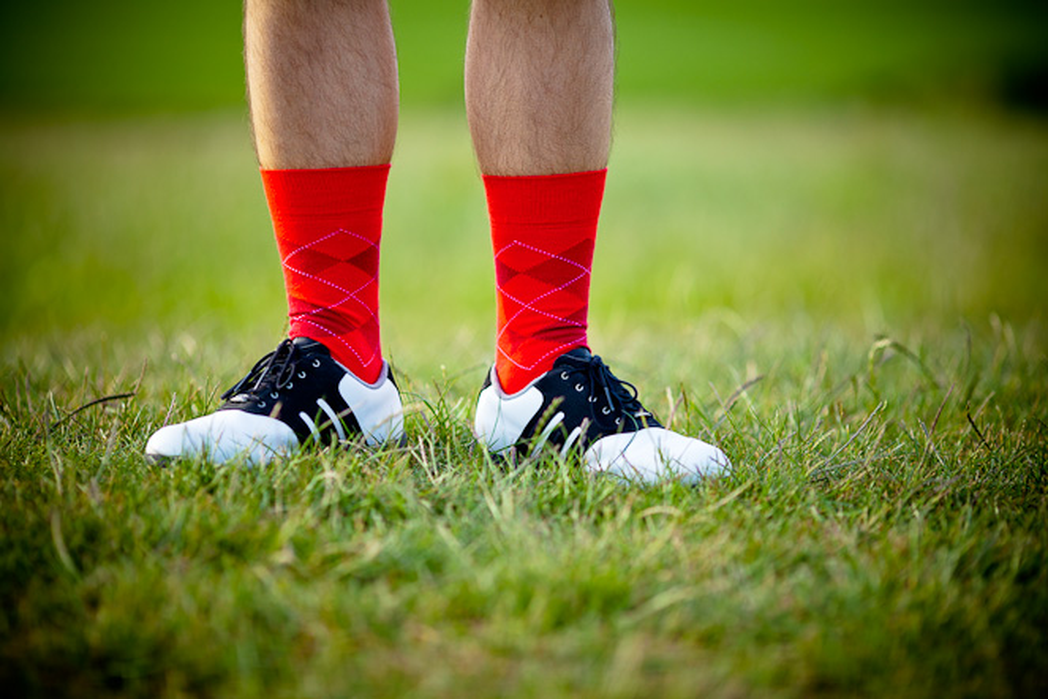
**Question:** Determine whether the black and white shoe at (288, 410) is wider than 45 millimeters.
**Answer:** yes

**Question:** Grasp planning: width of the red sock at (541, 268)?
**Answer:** 94 millimeters

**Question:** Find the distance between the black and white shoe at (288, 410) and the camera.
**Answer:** 984 millimeters

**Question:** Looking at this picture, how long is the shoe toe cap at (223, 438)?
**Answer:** 137 millimeters

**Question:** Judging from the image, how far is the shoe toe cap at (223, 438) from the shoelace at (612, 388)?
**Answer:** 376 millimeters

